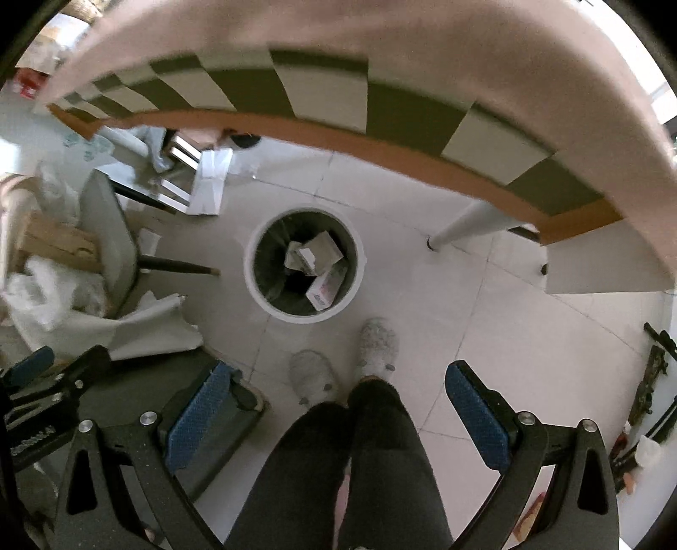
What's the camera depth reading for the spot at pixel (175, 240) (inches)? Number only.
33.1
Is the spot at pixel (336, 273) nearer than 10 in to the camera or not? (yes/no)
no
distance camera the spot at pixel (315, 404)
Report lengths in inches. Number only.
26.6
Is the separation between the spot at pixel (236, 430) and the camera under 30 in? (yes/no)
yes
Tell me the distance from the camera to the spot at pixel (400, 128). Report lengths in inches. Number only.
7.6
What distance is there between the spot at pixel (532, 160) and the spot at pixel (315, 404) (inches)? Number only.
28.4
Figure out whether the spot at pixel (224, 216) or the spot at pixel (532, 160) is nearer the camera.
spot at pixel (532, 160)
